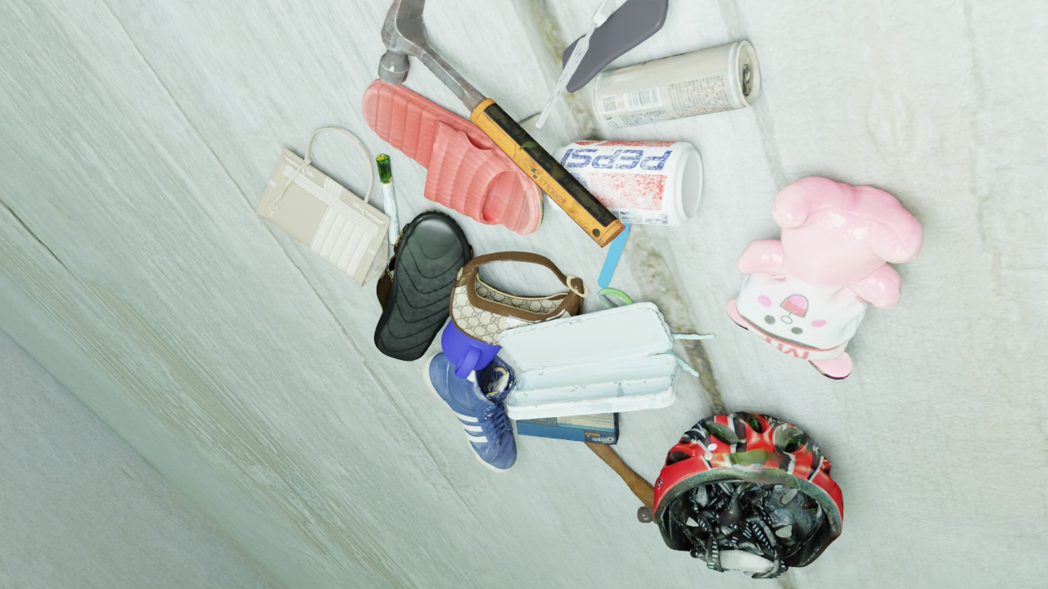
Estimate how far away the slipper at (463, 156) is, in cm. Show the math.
Edges: (371, 83), (528, 234)
Physical size across the line of sight ≈ 23.7 cm
Size in the image = √((528 − 371)² + (234 − 83)²) = 218 px
Focal length ≈ 750 px
Distance from the camera = focal length × physical size ÷ size in the image = 750 × 23.7 ÷ 218 = 81.5 cm
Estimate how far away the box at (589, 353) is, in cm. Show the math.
Edges: (502, 352), (672, 335)
Physical size across the line of sight ≈ 20.2 cm
Size in the image = √((672 − 502)² + (352 − 335)²) = 171 px
Distance from the camera = focal length × physical size ÷ size in the image = 750 × 20.2 ÷ 171 = 88.6 cm
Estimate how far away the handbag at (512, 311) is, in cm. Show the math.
Edges: (455, 324), (579, 278)
Physical size across the line of sight ≈ 16.3 cm
Size in the image = √((579 − 455)² + (324 − 278)²) = 132 px
Distance from the camera = focal length × physical size ÷ size in the image = 750 × 16.3 ÷ 132 = 92.6 cm
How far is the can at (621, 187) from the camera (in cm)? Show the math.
Edges: (559, 162), (702, 165)
Physical size across the line of sight ≈ 13.8 cm
Size in the image = √((702 − 559)² + (165 − 162)²) = 143 px
Distance from the camera = focal length × physical size ÷ size in the image = 750 × 13.8 ÷ 143 = 72.4 cm
